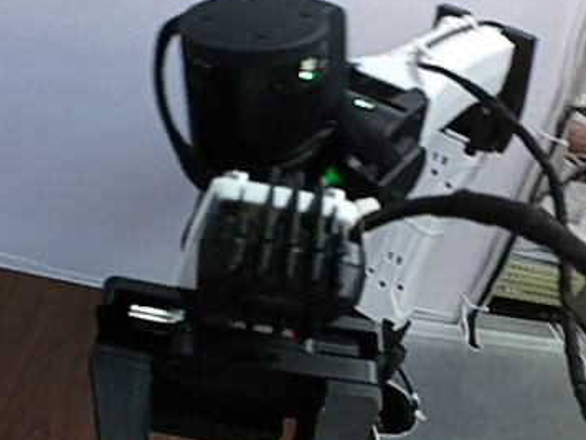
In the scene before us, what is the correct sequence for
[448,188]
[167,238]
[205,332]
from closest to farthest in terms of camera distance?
1. [205,332]
2. [448,188]
3. [167,238]

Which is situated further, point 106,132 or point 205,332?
point 106,132

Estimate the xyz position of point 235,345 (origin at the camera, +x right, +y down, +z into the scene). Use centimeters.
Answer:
(-1.8, 4.0, 17.5)

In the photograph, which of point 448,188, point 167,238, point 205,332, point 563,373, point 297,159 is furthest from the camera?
point 563,373

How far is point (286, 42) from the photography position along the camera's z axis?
186mm

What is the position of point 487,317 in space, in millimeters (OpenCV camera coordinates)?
(334, 164, 903)

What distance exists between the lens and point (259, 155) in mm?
209

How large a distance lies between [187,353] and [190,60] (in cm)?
10.2

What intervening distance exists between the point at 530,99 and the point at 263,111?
2.052 ft

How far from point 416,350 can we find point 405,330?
221 mm

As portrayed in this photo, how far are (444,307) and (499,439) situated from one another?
0.253 m

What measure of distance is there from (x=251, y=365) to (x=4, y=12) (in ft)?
2.034

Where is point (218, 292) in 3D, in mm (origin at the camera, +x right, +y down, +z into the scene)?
(-17, 17, 126)

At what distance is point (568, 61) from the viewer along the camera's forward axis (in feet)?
2.225

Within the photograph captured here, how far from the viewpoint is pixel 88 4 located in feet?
1.967

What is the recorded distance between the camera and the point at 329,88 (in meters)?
0.214

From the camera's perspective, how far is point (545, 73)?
2.266ft

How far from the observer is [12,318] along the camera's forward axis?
0.604 m

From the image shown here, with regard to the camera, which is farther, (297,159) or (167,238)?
(167,238)

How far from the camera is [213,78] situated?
0.190 m

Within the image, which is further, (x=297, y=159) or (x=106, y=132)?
(x=106, y=132)

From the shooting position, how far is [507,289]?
96.8 cm

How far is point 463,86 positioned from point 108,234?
0.536 m
